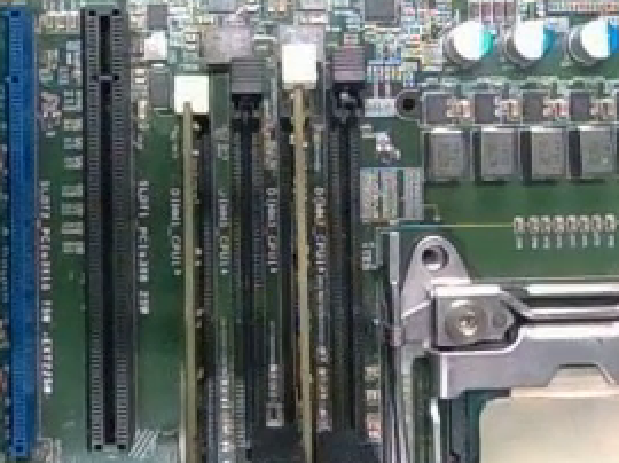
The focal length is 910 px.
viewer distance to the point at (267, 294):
19.2 cm.
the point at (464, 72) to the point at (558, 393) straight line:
6.9 cm.
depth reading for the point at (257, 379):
19.3 cm.
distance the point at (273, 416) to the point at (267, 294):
2.5 cm.
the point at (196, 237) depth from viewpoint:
18.6 cm.
